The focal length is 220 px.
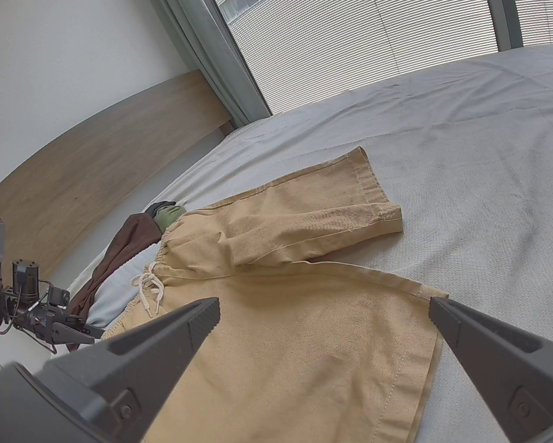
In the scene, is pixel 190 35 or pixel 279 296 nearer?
pixel 279 296

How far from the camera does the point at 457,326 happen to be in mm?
62

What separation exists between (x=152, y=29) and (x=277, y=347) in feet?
5.52

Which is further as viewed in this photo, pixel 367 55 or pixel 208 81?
pixel 208 81

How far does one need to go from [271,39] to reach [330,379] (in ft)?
4.68

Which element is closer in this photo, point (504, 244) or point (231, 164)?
point (504, 244)

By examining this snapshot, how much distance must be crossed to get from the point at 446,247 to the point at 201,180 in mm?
790

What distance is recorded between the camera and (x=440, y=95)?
1.351 feet

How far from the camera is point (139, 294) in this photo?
36.2 centimetres

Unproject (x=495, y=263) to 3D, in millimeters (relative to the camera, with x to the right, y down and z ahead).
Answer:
(176, 43, 131)

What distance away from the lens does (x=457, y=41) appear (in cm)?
59.7

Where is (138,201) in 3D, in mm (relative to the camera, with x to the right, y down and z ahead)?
(-652, -74, 999)

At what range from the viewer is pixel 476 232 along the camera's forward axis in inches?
6.32

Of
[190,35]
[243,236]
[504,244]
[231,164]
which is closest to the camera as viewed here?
[504,244]

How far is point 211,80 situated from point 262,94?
0.33 meters

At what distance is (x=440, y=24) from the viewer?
58.9cm

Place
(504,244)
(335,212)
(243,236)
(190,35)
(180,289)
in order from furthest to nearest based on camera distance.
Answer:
(190,35) → (180,289) → (243,236) → (335,212) → (504,244)

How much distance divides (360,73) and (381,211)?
42.51 inches

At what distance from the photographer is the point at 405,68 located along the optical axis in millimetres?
809

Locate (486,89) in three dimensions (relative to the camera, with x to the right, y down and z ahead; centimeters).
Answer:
(47.8, -29.6, 31.6)

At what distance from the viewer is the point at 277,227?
24.8 centimetres

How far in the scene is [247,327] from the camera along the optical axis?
0.25m

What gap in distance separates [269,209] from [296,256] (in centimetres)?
18.7
